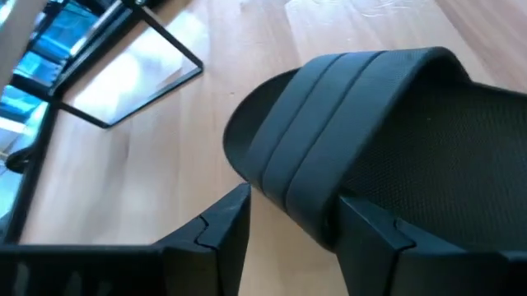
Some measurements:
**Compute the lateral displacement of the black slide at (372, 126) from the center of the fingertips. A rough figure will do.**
3 centimetres to the right, more or less.

